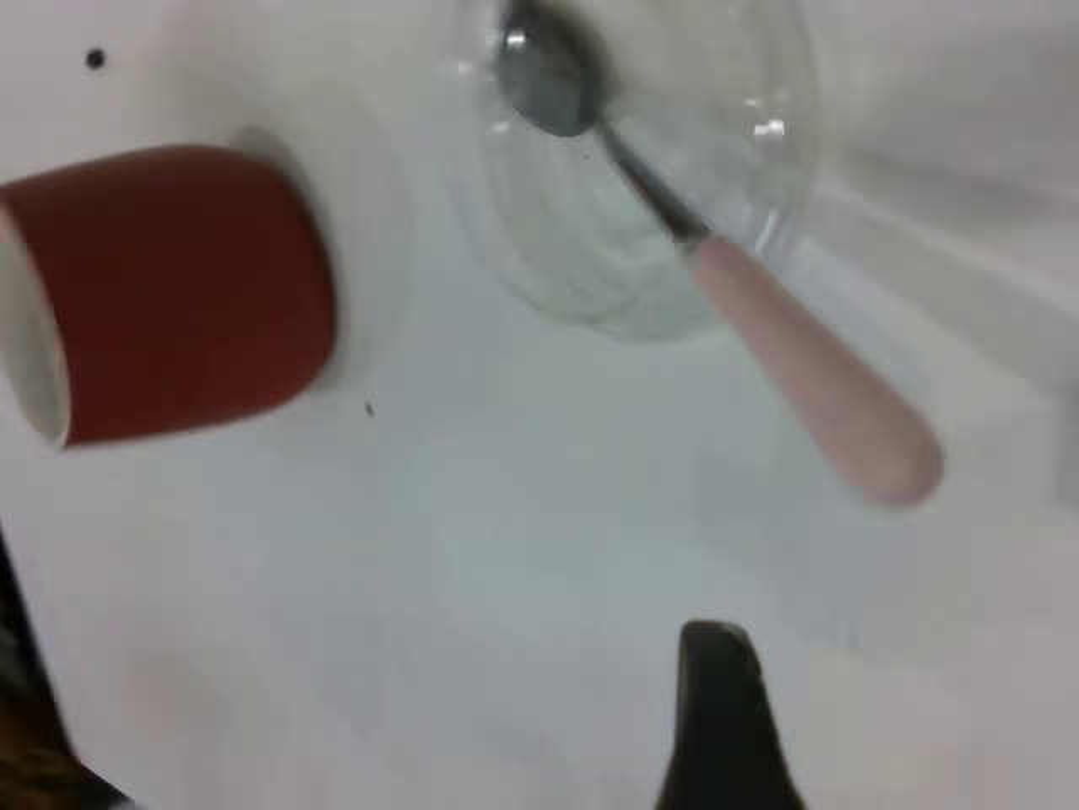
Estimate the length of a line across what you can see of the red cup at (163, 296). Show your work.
Physical size ~ 8.6 cm
Opposite edges: (141, 152), (184, 430)
Size in the image = sqrt((184 - 141)**2 + (430 - 152)**2) = 281 px
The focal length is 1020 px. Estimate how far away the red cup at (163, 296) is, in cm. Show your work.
Distance from the camera = focal length * physical size / size in the image = 1020 * 8.6 / 281 = 31.2 cm
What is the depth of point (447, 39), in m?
0.25
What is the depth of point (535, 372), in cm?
26.9
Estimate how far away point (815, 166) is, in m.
0.19
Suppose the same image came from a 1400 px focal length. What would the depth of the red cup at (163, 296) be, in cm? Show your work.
Distance from the camera = focal length * physical size / size in the image = 1400 * 8.6 / 281 = 42.8 cm
